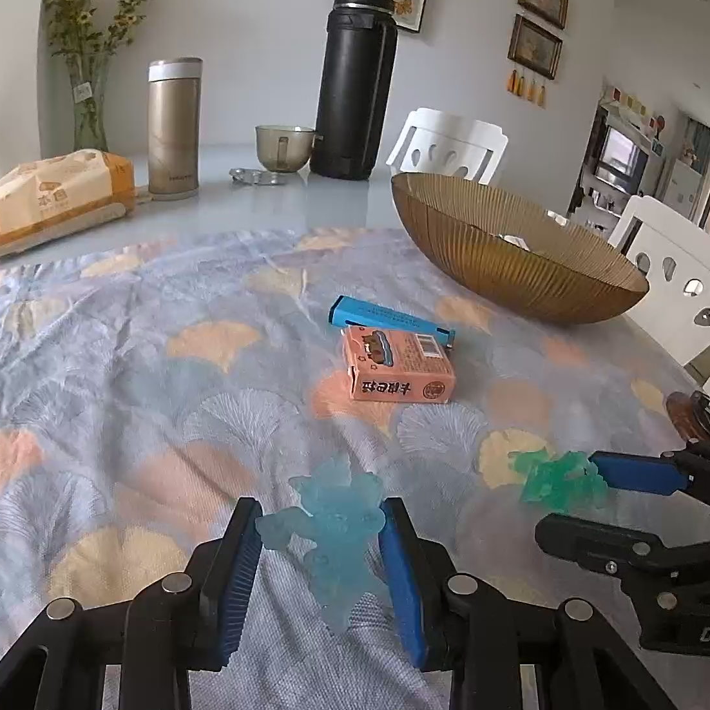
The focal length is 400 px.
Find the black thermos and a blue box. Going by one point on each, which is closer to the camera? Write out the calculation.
Black thermos: pixel (354, 80), depth ≈ 46.2 cm
Blue box: pixel (386, 319), depth ≈ 24.3 cm
Depths: 24.3 < 46.2
Answer: blue box
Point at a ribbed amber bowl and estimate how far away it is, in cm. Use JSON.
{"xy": [515, 254], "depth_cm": 22.2}
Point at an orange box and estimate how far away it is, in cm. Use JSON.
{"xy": [399, 367], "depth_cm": 19.6}
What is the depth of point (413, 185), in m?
0.353
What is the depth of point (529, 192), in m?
1.260
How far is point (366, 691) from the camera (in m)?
0.104
